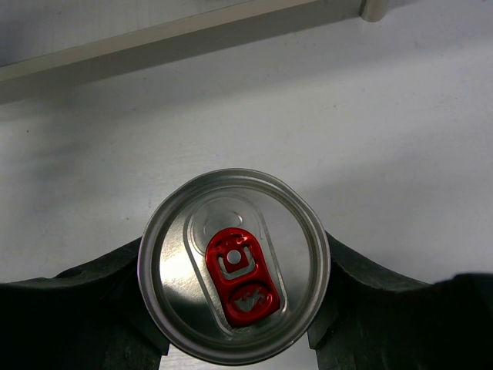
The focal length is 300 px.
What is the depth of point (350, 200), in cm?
25.0
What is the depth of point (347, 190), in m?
0.252
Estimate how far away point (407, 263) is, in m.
0.231
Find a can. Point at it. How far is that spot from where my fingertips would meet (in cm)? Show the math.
Where the fingertips would meet: at (242, 221), depth: about 14.9 cm
Can: at (233, 271), depth: about 8.2 cm
Ahead = object depth - fingertip depth = 8.2 - 14.9 = -6.7 cm
Right of the fingertips: about 0.0 cm
Down from the fingertips: about 0.5 cm
Distance = sqrt(ahead^2 + right^2 + down^2) = sqrt((-6.7)^2 + 0.0^2 + 0.5^2) = 6.7 cm
